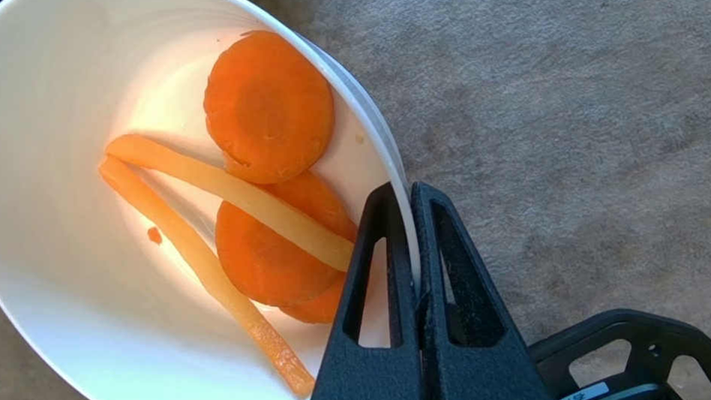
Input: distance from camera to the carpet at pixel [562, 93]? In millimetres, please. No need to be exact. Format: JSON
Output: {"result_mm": 706}
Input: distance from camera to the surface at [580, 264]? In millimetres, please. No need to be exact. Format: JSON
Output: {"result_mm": 751}
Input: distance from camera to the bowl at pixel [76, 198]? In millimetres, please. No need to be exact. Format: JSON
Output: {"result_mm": 148}
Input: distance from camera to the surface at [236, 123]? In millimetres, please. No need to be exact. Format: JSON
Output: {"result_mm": 135}
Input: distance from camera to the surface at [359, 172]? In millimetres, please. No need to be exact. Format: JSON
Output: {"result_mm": 144}
